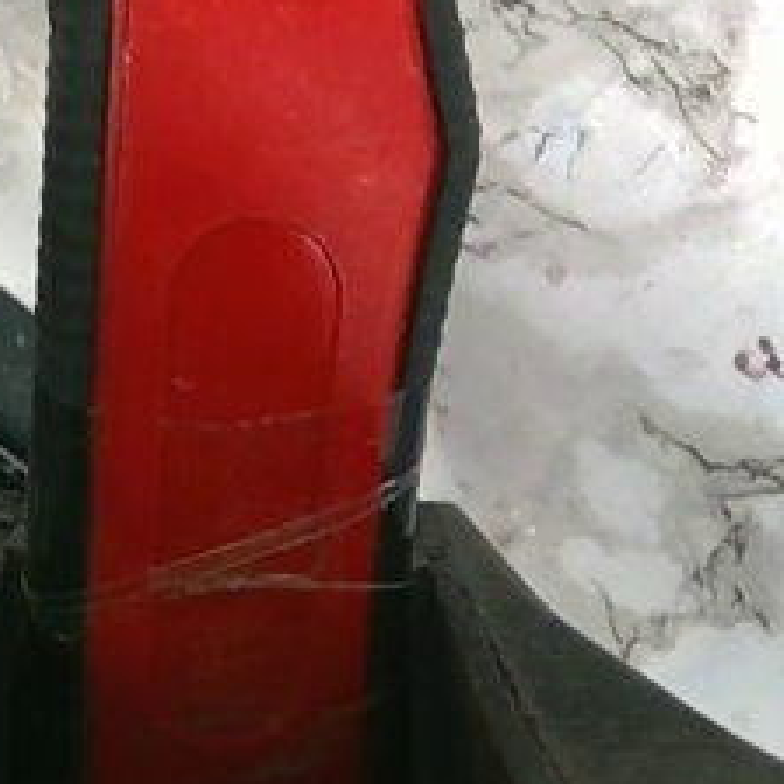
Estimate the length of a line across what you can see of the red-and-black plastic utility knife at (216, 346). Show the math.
Actual size ≈ 3.1 cm
Endpoints: (40, 338), (432, 357)
Size in the image = √((432 − 40)² + (357 − 338)²) = 392 px
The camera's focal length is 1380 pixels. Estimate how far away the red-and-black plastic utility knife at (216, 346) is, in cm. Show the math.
Depth = focal length × actual size ÷ size in the image = 1380 × 3.1 ÷ 392 = 10.9 cm
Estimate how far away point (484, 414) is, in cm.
26.7
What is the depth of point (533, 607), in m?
0.107
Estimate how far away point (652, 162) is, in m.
0.253
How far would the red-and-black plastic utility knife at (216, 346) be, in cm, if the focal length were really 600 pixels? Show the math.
Depth = focal length × actual size ÷ size in the image = 600 × 3.1 ÷ 392 = 4.7 cm
